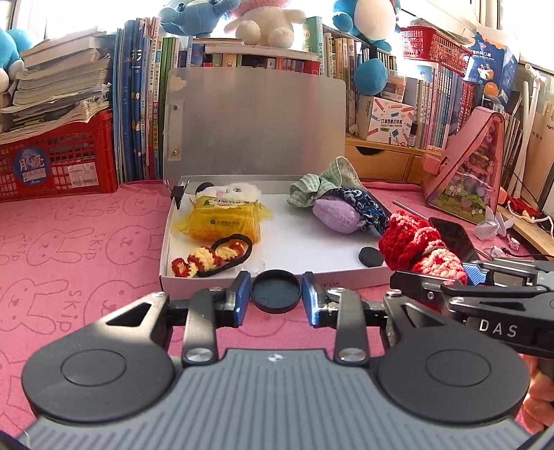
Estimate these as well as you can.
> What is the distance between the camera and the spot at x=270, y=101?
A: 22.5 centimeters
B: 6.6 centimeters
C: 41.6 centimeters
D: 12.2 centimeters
C
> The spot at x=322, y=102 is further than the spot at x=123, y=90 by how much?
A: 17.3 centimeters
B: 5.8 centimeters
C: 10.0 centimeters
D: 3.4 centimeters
C
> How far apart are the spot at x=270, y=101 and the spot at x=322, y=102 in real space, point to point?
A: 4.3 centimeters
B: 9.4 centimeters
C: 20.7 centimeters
B
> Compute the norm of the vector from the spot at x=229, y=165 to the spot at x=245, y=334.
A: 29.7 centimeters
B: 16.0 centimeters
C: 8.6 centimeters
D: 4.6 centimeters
A
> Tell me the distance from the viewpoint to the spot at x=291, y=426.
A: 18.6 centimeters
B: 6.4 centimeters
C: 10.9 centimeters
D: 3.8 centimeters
D
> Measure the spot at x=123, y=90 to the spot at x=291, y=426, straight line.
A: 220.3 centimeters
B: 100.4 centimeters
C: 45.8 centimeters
C
